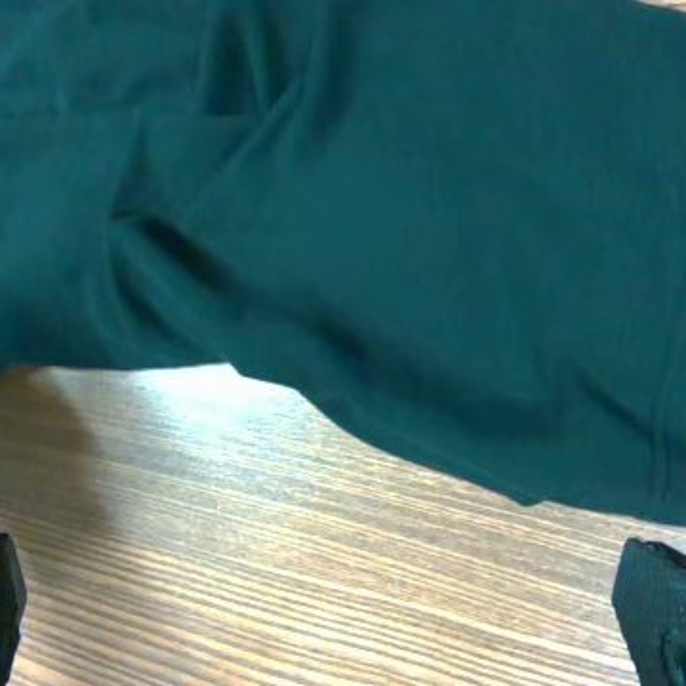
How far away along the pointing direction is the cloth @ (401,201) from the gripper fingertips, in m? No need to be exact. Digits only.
0.21
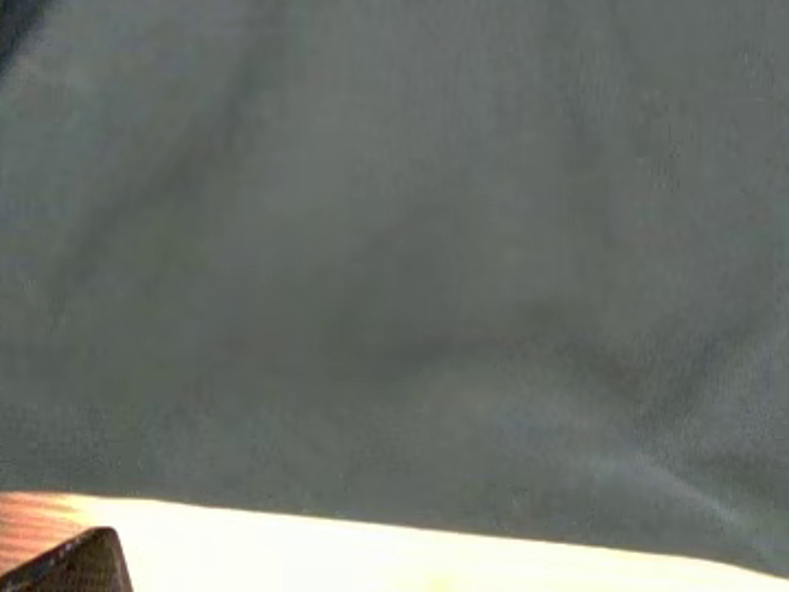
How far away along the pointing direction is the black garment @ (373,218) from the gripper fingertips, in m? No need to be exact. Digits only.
0.17
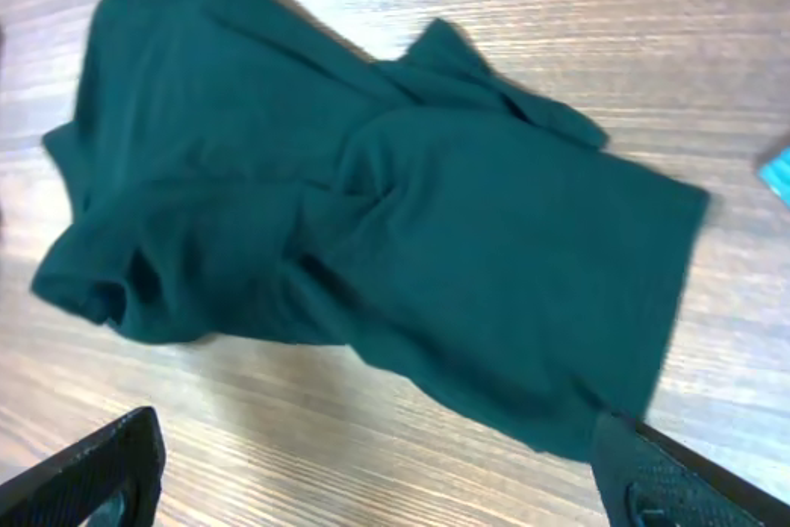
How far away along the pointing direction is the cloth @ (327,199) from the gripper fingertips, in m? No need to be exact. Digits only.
0.30
